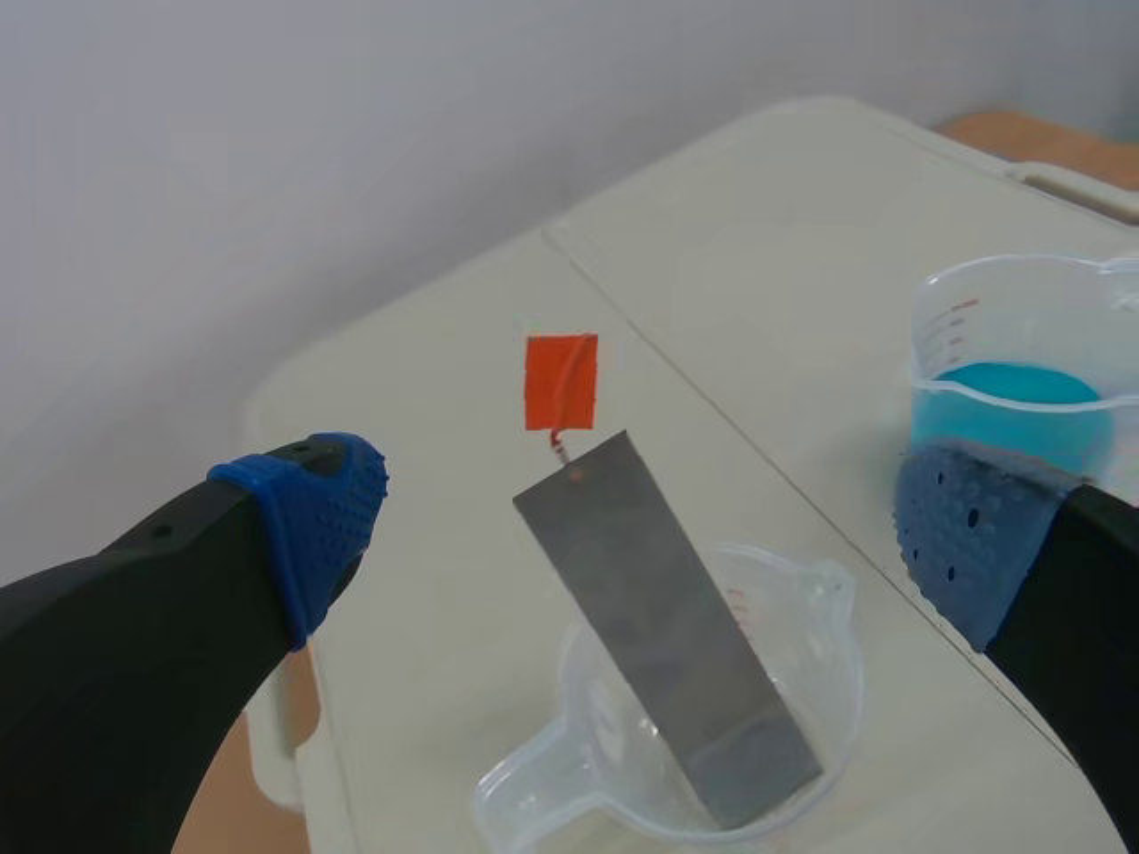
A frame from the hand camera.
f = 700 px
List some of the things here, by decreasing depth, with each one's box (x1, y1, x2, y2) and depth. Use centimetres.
- clear plastic measuring cup: [911, 254, 1139, 500]; 31.6 cm
- gray metal plate: [514, 432, 820, 829]; 23.5 cm
- clear plastic measuring cup: [473, 544, 863, 854]; 22.0 cm

